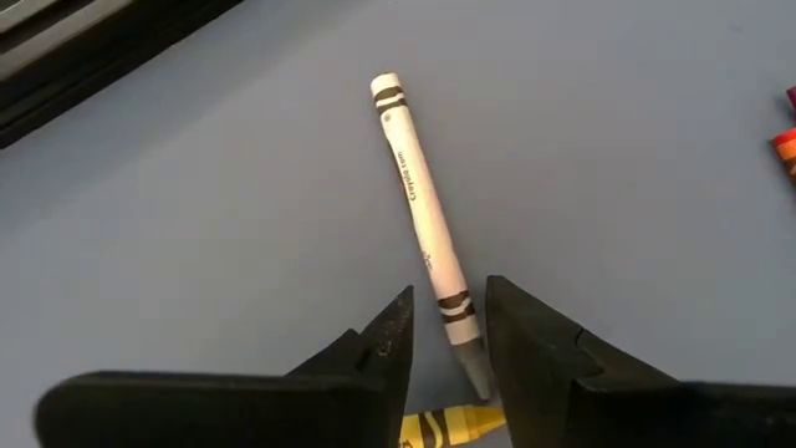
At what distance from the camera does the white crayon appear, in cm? 11.0 centimeters or so.
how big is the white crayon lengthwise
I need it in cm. That's around 9.5 centimeters.
